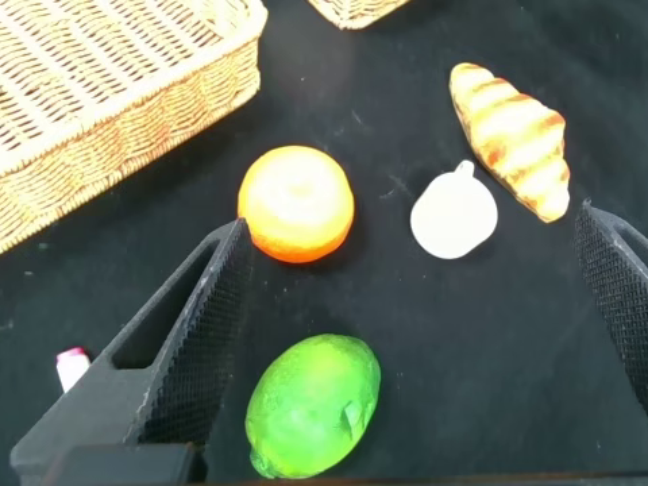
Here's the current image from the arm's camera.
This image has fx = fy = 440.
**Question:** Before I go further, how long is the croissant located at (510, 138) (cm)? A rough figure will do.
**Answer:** ~14 cm

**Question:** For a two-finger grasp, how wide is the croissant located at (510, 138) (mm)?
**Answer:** ~67 mm

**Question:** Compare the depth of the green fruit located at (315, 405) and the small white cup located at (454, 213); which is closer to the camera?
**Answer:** The green fruit

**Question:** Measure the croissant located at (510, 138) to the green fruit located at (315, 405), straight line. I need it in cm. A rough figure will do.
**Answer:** ~25 cm

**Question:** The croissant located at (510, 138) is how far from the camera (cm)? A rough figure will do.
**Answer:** ~34 cm

